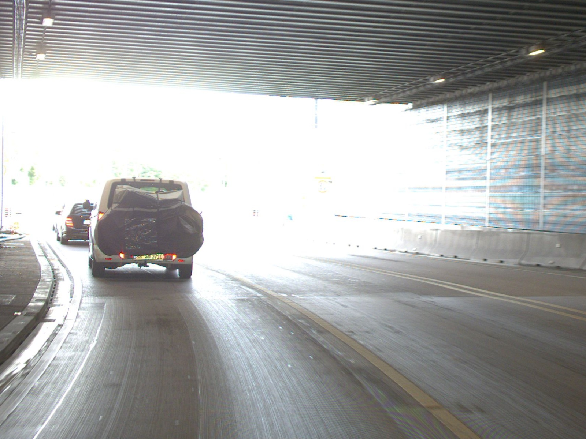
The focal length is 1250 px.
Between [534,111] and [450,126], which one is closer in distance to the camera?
[534,111]

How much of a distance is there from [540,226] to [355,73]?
284 inches

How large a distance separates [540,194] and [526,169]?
118cm

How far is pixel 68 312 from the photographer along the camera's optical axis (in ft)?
53.5

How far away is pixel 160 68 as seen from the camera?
3783 centimetres

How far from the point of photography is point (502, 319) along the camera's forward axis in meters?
15.7

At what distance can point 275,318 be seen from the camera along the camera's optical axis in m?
15.7

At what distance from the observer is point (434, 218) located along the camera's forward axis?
43.6 meters

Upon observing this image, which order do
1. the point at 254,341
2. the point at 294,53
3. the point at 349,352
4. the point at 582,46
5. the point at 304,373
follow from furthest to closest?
the point at 294,53 → the point at 582,46 → the point at 254,341 → the point at 349,352 → the point at 304,373

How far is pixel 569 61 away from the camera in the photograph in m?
31.8

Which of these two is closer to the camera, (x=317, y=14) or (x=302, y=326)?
(x=302, y=326)

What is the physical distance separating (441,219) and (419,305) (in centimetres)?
2536

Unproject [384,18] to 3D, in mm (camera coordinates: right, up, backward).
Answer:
(1853, 4059, -25443)

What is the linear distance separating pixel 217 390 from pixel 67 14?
1890cm

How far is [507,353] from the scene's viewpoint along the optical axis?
12141 mm

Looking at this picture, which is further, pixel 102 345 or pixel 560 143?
pixel 560 143

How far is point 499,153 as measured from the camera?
37663 mm

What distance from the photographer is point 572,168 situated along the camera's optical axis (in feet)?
107

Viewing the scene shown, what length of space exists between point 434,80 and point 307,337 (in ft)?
84.7

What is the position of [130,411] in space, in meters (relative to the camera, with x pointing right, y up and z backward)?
(-1.15, -1.35, -8.91)

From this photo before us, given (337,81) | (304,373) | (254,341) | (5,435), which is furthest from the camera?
(337,81)

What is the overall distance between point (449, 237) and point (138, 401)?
29.1 m

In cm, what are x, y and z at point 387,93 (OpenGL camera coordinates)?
(320, 425, -4252)
